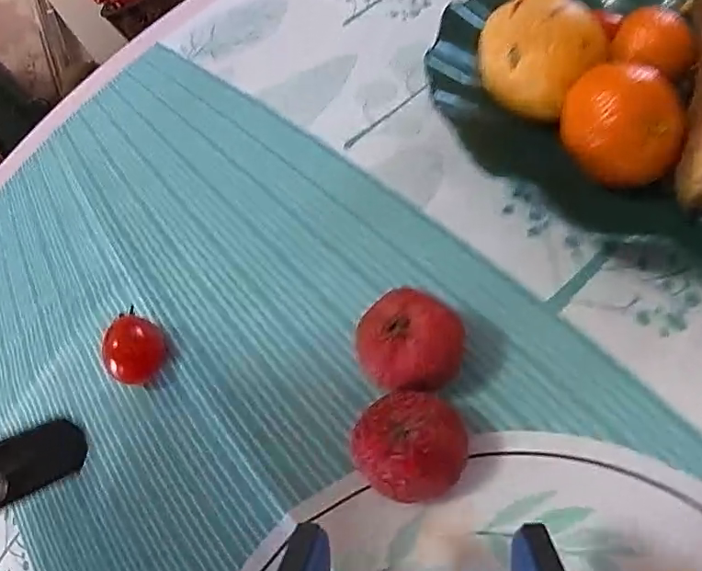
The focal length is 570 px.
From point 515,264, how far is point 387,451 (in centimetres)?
8.7

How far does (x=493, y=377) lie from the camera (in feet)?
0.575

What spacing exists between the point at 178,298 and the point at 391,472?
0.140 m

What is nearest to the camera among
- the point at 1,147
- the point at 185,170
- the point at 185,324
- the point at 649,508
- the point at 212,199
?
the point at 649,508

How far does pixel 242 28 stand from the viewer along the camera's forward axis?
378 mm

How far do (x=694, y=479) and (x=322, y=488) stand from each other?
11.8 cm

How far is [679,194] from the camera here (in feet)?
0.559

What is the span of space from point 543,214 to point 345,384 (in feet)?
0.319

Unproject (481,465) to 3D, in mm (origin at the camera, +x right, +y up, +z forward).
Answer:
(39, -54, 161)

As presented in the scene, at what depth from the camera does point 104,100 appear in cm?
40.3

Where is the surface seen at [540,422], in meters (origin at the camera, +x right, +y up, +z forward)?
(0.058, -0.041, 0.162)

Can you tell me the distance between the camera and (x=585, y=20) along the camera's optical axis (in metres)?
0.186

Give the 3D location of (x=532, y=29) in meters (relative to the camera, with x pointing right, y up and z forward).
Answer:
(0.063, 0.099, 0.188)

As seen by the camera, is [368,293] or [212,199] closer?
[368,293]

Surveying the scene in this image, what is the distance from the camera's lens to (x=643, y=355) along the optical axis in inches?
6.37

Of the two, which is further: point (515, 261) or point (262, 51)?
point (262, 51)

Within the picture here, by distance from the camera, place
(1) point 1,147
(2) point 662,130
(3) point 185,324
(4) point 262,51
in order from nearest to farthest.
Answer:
(2) point 662,130 < (3) point 185,324 < (4) point 262,51 < (1) point 1,147

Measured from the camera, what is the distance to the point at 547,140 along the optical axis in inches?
8.27

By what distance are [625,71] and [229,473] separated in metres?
0.200

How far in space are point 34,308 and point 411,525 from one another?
250 mm

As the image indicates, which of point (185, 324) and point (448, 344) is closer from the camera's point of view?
point (448, 344)

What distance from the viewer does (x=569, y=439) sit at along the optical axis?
0.156 metres

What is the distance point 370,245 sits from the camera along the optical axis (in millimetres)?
222
